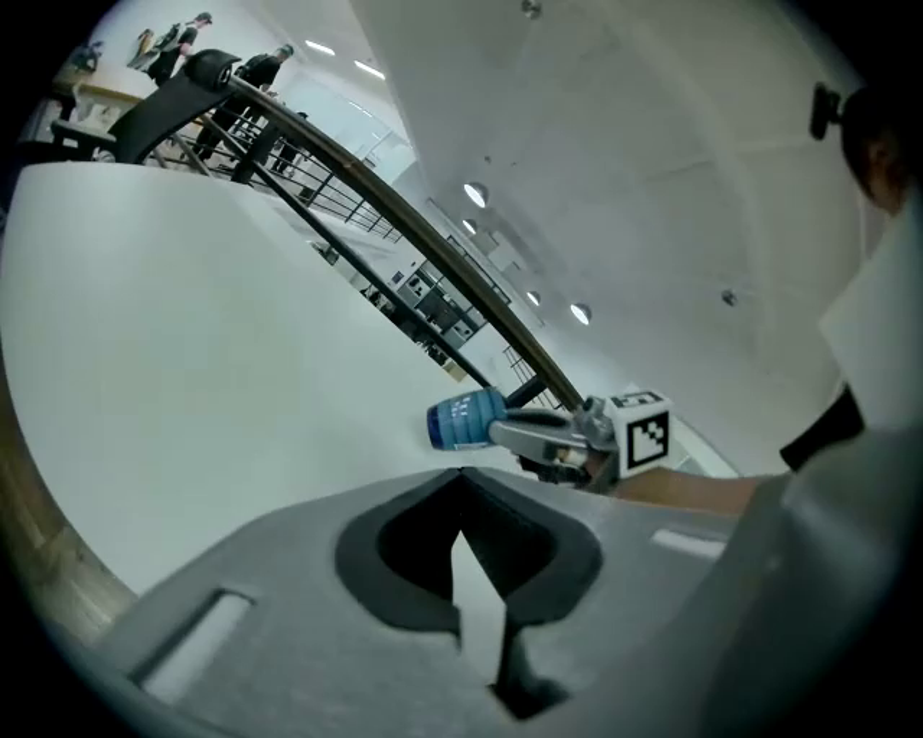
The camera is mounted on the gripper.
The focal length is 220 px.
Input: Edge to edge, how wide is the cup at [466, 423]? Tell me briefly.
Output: 2.7 inches or so.
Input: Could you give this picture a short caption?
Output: Gripper's-eye view of a tabletop task
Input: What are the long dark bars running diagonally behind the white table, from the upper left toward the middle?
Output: A railing
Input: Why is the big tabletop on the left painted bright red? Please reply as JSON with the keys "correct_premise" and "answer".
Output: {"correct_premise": false, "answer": "The tabletop isn't red; it is white."}
